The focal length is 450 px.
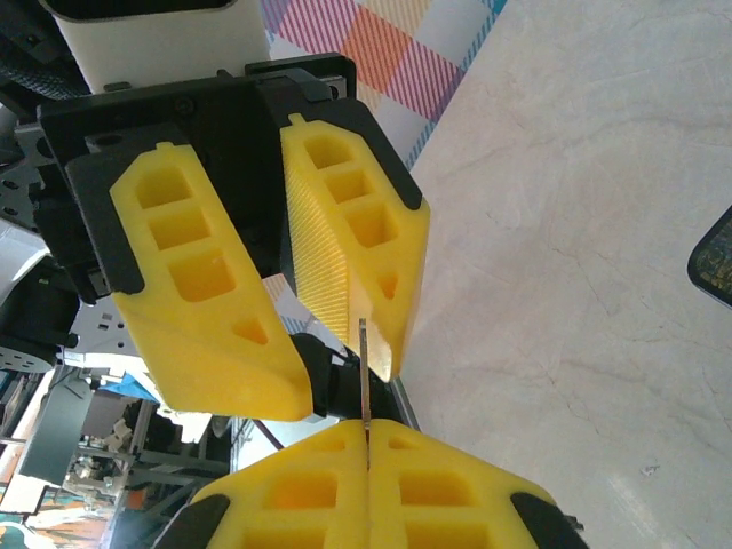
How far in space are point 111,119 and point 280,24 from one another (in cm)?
58.4

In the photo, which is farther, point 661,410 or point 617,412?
point 617,412

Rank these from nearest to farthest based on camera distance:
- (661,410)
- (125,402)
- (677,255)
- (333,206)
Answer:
(333,206), (661,410), (677,255), (125,402)

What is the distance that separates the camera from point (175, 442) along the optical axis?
138.31 inches

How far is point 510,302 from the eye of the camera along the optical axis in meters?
0.415

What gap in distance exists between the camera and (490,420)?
0.392 metres

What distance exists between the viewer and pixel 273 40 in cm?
61.5

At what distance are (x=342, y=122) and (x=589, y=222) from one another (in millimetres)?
313

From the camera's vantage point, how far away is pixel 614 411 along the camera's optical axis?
11.75 inches

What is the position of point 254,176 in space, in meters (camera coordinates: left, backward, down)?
(0.033, -0.138, -0.031)

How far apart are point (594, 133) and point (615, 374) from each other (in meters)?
0.212

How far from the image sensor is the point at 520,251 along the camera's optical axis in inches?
16.69

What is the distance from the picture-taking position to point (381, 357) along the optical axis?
9.8cm

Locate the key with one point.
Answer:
(364, 371)

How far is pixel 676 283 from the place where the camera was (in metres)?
0.289

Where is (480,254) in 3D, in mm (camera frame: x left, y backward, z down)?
(-128, -477, -23)

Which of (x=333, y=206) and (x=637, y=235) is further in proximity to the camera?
(x=637, y=235)

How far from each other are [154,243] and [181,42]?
0.234ft
